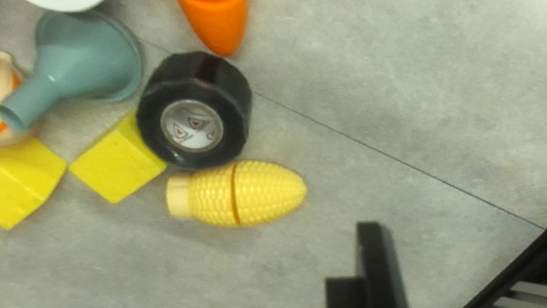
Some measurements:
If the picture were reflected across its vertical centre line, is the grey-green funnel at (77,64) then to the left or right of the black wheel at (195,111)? right
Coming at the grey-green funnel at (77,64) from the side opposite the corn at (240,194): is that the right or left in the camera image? left
